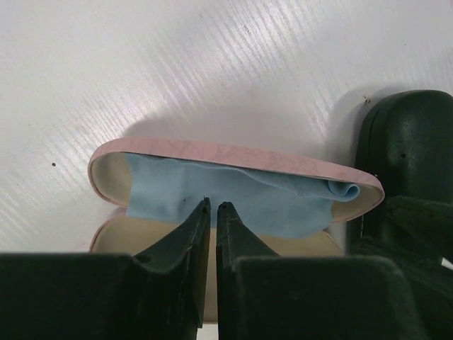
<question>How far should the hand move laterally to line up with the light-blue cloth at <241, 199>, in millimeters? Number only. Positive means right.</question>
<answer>14</answer>
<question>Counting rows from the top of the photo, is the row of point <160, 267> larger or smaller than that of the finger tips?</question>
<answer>larger</answer>
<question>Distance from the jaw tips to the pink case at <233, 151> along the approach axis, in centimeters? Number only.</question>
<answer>0.9</answer>
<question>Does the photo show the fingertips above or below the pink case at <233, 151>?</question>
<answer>below</answer>
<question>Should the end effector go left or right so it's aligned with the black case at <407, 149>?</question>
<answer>right</answer>
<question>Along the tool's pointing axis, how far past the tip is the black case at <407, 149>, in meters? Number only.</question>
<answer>0.030</answer>
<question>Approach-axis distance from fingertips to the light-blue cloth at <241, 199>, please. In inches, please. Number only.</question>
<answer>0.6</answer>
